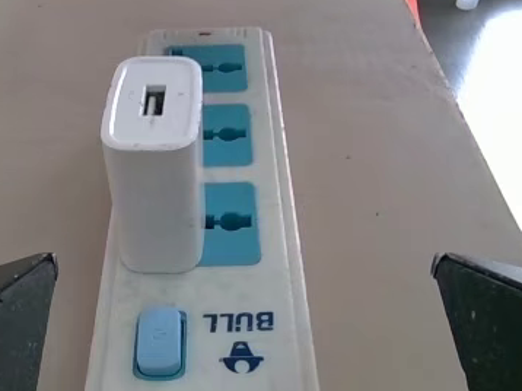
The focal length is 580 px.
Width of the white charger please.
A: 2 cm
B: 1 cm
A
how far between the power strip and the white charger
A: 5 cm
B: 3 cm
A
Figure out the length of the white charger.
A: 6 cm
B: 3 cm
A
